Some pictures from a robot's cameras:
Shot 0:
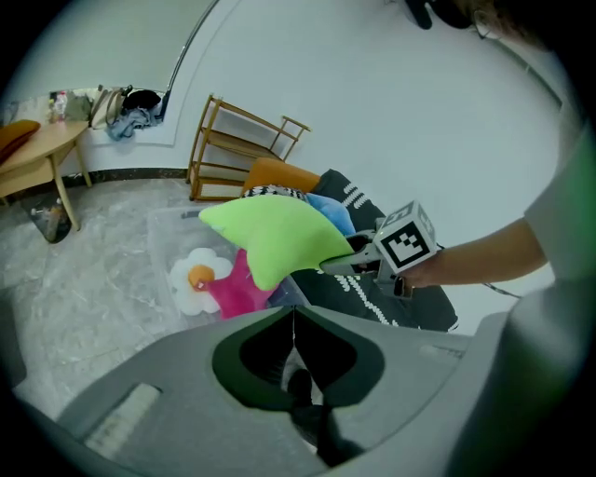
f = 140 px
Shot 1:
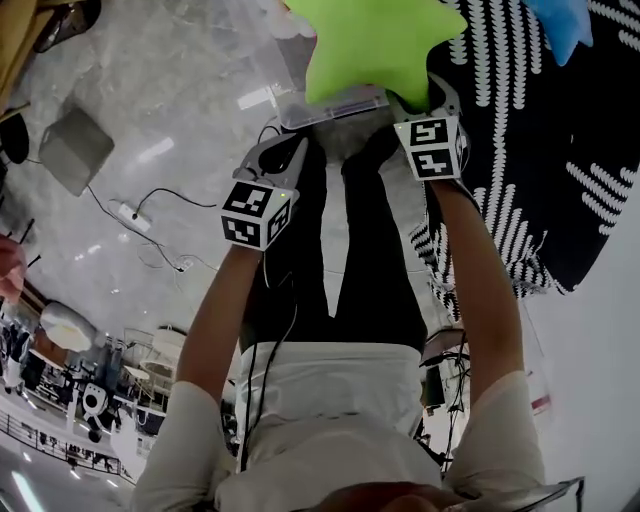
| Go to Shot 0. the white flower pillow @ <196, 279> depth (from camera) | 55 cm |
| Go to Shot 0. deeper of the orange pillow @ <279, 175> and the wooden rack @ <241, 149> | The wooden rack |
